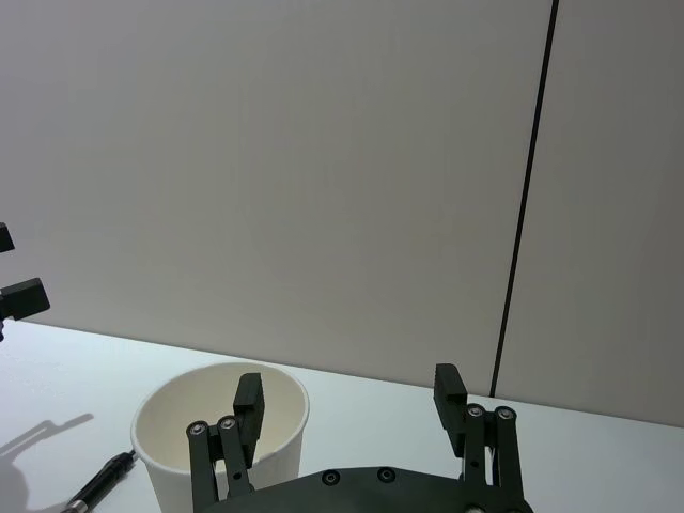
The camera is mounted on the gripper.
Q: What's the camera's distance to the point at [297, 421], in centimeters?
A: About 23.1 centimeters
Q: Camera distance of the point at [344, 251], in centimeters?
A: About 39.4 centimeters
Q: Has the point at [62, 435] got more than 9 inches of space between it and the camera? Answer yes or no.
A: Yes
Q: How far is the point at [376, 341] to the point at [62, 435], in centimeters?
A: About 28.8 centimeters
